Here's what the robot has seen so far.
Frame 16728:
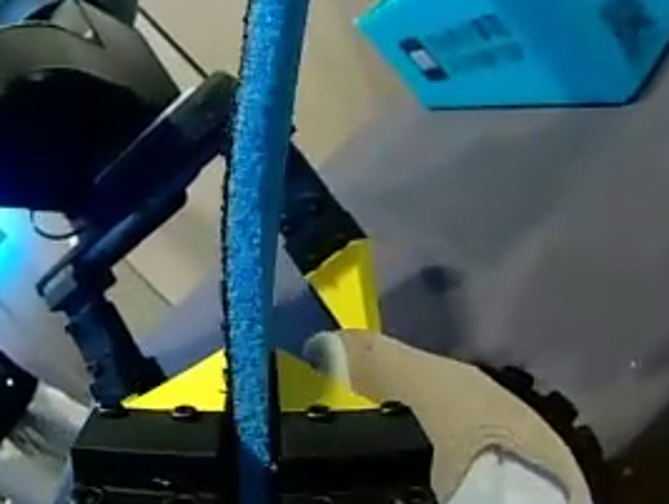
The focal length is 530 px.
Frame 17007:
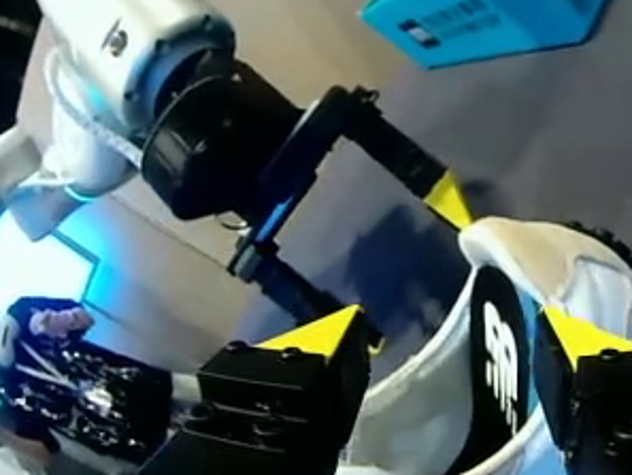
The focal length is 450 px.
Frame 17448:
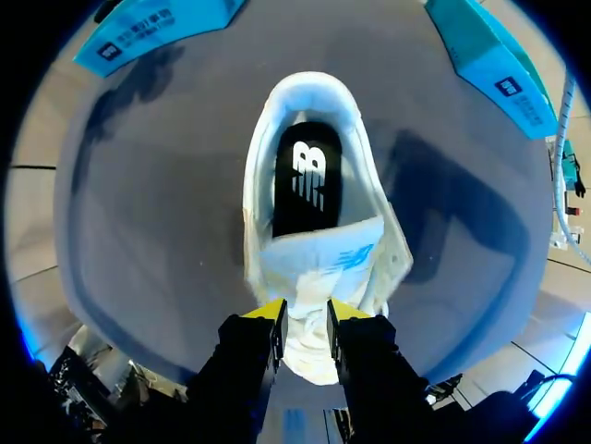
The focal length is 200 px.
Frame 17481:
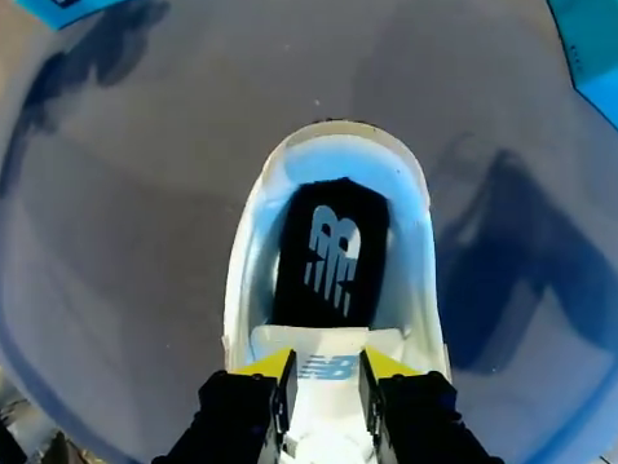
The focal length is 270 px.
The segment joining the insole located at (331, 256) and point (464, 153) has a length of 13.7 centimetres.
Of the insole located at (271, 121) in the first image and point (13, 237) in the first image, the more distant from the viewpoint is point (13, 237) in the first image.
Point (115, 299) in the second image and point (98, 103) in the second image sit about 182.7 centimetres from each other.
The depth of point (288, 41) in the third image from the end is 159.0 centimetres.
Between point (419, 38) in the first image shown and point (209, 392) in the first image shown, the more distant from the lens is point (419, 38) in the first image shown.
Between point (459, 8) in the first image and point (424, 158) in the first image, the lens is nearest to point (459, 8) in the first image.
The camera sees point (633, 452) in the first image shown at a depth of 15.7 centimetres.
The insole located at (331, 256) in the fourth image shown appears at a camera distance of 14.8 centimetres.
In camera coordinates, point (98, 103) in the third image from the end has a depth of 27.6 centimetres.
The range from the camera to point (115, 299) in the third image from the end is 188.9 centimetres.
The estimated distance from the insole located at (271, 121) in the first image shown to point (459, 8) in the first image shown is 36.1 centimetres.
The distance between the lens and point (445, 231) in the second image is 40.9 centimetres.
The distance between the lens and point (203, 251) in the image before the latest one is 20.1 centimetres.
